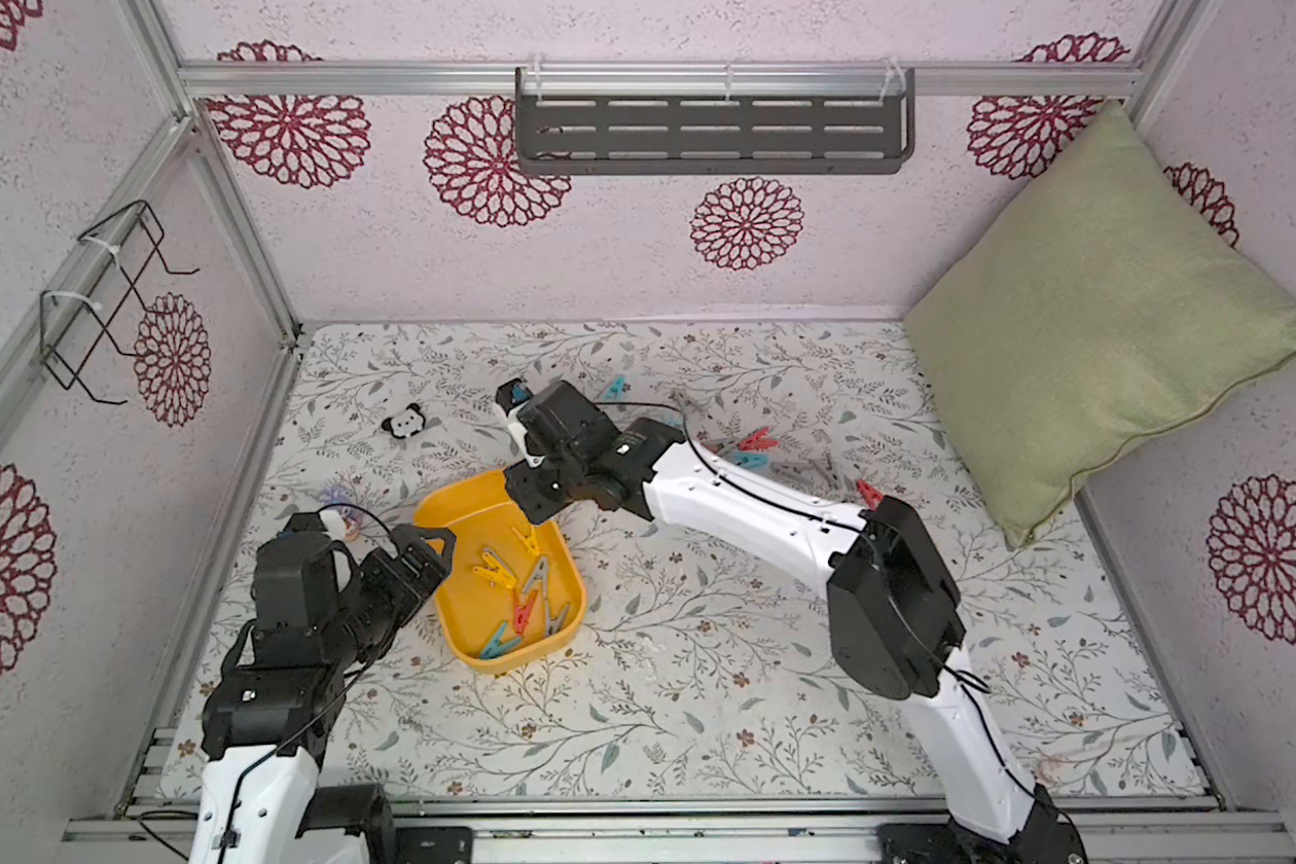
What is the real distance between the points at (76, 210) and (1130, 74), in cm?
122.9
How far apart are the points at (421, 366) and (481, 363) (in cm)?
9.3
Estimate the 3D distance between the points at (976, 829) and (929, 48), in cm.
86.0
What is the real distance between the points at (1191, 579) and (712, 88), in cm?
82.1
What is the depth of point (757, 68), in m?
0.951
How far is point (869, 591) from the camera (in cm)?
52.1
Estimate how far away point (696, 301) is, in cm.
126.0
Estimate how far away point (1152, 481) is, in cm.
97.3
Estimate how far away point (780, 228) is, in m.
1.161
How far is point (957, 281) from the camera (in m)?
1.145
